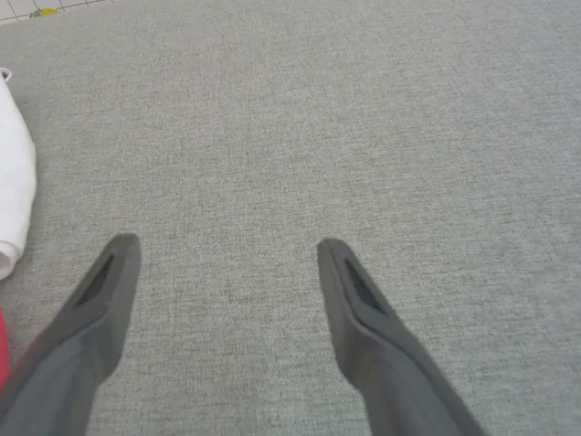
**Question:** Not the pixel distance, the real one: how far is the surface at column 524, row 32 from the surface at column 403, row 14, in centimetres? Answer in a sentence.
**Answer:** The 3D distance between the surface at column 524, row 32 and the surface at column 403, row 14 comes to 6.4 centimetres.

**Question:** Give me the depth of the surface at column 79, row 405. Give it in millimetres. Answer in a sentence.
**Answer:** Measured from the camera, the surface at column 79, row 405 is 67 millimetres away.

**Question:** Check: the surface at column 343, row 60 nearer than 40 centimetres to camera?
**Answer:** Yes

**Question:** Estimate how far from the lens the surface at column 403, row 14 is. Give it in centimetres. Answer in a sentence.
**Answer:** The surface at column 403, row 14 appears at a camera distance of 27.5 centimetres.

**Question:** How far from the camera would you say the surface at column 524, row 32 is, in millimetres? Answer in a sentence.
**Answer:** The surface at column 524, row 32 has a depth from the camera of 257 millimetres.

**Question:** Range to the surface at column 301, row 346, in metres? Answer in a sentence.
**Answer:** In camera coordinates, the surface at column 301, row 346 has a depth of 0.143 metres.

